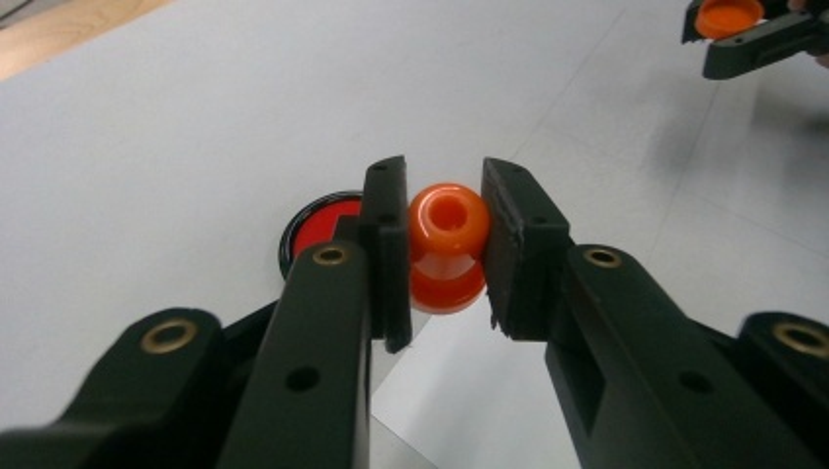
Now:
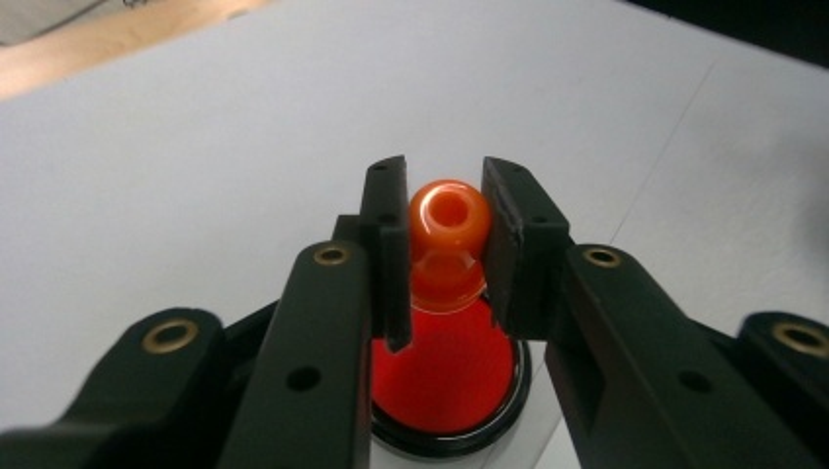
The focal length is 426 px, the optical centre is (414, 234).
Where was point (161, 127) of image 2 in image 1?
[135, 98]
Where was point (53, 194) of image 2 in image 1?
[54, 156]
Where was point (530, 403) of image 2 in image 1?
hidden
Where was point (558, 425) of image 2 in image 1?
hidden
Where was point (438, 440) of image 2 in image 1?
hidden
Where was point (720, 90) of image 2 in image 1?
[626, 33]
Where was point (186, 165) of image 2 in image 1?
[159, 127]
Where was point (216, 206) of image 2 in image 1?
[185, 158]
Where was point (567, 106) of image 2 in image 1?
[485, 56]
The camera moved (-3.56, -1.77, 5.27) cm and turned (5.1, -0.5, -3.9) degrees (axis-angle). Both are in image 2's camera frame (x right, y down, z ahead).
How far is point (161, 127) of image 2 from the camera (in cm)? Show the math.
Match in image 1: (135, 98)
Lens distortion: small
Without the rotation = (135, 98) rotated by (-5.1, 0.5, 3.9) degrees = (156, 122)
Parallax in x = 156 - 161 = -5 px, too small to triangulate
Depth: about 22.2 cm
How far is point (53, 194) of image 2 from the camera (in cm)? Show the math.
Match in image 1: (54, 156)
Lens distortion: small
Without the rotation = (54, 156) rotated by (-5.1, 0.5, 3.9) degrees = (70, 172)
Parallax in y = 172 - 194 = -22 px
Pixels from centre = 172 - 234 = -62 px
Depth = (focal length * move down - pixels from centre * move ahead) / parallax = (426 * (-1.77) - (-62) * 5.27) / (-22) = (-754.02 - (-326.74)) / (-22) = -427.28 / (-22) = 19.4 cm
